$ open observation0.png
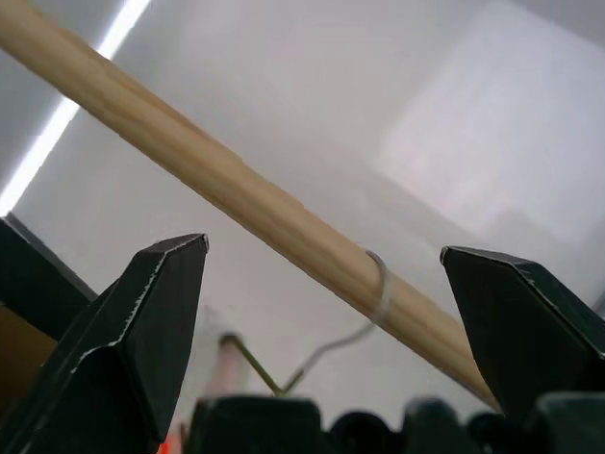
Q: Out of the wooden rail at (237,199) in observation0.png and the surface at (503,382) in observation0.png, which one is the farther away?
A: the wooden rail at (237,199) in observation0.png
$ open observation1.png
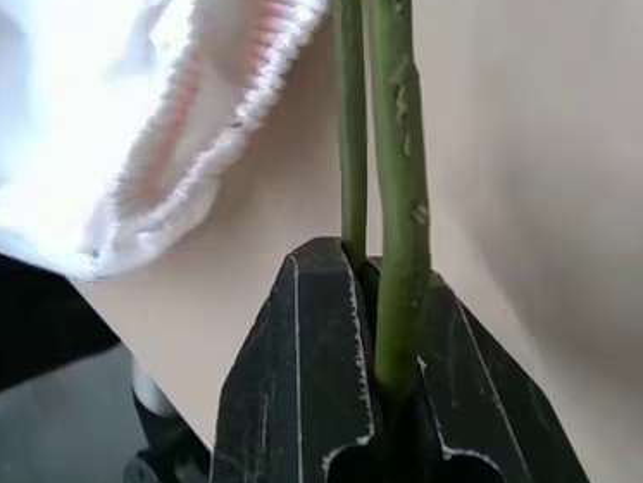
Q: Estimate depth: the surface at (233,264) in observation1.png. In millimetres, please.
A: about 175 mm
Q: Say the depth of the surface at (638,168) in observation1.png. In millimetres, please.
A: about 97 mm
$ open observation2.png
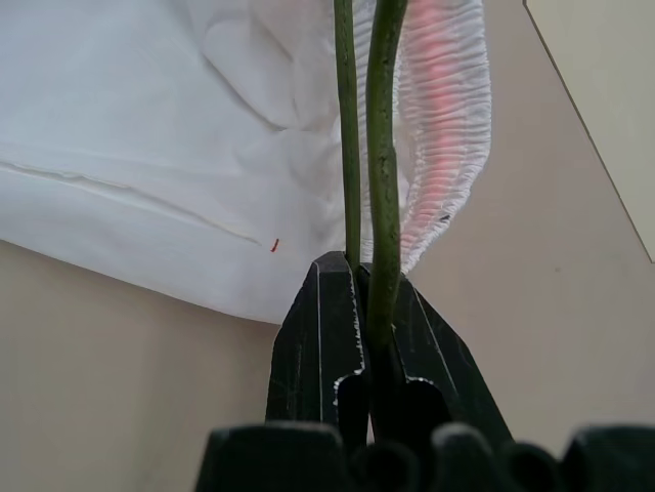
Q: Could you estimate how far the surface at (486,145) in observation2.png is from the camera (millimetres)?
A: about 110 mm
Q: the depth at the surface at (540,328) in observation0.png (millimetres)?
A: about 67 mm
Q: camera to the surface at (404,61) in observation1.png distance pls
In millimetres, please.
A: about 57 mm
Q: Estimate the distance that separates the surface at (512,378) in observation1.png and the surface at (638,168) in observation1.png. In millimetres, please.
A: about 48 mm
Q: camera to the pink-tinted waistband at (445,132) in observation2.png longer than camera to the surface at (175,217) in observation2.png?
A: no
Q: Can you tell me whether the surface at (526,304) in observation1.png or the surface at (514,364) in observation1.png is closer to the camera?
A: the surface at (514,364) in observation1.png
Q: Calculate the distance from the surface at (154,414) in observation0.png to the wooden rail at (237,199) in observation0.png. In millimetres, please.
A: about 70 mm
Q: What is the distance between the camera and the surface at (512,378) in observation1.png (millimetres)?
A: about 65 mm
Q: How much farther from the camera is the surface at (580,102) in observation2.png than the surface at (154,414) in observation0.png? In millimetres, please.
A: 209 mm
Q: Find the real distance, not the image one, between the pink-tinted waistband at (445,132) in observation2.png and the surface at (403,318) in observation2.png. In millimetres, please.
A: about 65 mm
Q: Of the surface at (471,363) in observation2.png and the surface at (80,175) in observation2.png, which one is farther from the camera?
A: the surface at (80,175) in observation2.png
